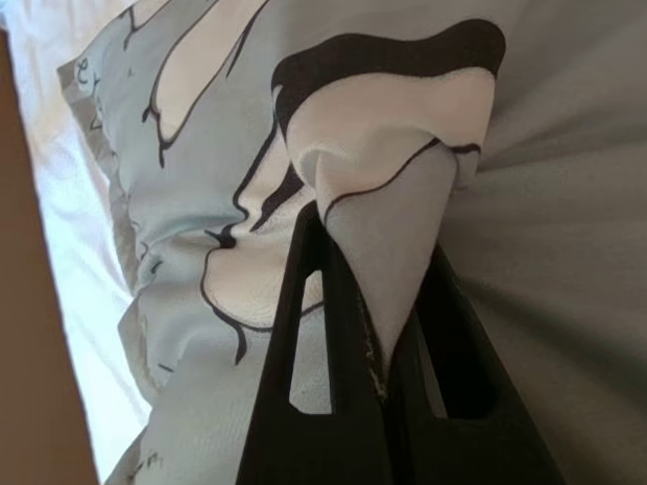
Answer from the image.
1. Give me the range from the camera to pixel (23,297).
1.81 metres
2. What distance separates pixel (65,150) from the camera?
0.93 metres
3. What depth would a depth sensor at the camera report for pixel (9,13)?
1.04 metres
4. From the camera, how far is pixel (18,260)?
1.83 metres
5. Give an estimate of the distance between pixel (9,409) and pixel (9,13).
1.04 metres
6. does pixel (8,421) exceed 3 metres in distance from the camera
no
